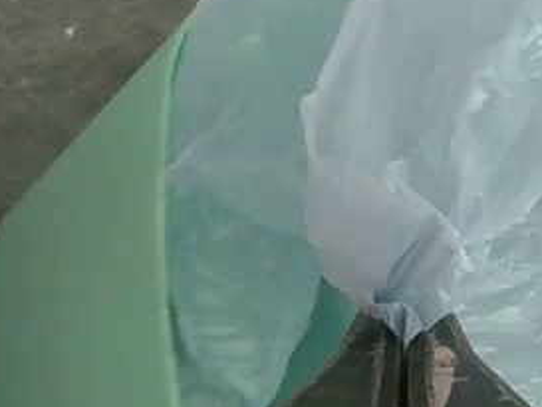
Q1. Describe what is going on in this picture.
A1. Dark gripper fingers are pinching a thin, pale plastic bag that lines a green container.

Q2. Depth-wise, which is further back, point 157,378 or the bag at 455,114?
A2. point 157,378

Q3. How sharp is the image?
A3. Somewhat soft and slightly blurry.

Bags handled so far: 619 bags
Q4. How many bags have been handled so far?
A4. So far, 619 bags have been handled.

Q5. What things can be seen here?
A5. A thin whitish plastic bag, a green bin, a pair of dark gripper fingers and a grey floor.

